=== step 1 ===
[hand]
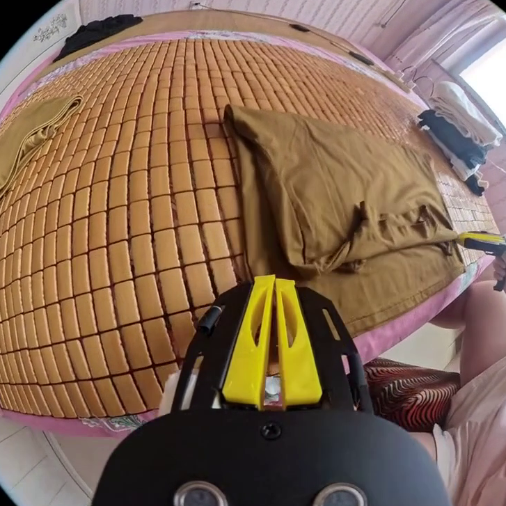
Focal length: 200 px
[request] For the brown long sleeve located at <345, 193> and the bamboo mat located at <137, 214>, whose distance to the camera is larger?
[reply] brown long sleeve
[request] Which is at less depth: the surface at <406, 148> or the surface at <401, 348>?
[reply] surface at <406, 148>
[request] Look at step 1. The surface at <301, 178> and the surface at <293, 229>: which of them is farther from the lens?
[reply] surface at <301, 178>
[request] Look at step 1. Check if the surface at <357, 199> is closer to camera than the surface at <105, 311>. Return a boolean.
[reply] false
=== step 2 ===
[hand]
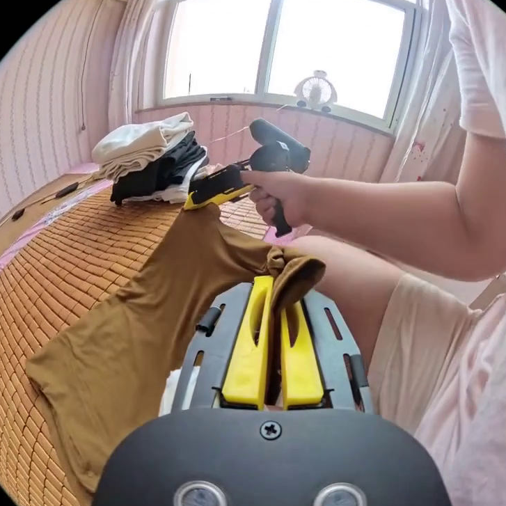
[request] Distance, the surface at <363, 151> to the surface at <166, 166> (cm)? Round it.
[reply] 128
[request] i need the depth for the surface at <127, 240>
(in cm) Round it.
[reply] 55
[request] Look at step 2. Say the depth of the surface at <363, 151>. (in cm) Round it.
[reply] 118
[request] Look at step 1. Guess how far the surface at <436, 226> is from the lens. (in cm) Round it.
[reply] 32
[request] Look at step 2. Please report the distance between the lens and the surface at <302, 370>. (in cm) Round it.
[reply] 6
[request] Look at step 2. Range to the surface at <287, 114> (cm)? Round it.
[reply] 121
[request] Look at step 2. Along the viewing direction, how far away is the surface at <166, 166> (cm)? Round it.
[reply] 67
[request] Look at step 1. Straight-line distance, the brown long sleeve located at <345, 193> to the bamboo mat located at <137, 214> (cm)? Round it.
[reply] 30
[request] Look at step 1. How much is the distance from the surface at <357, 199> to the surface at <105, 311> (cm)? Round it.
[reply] 38
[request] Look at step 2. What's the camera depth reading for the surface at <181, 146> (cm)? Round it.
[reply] 74
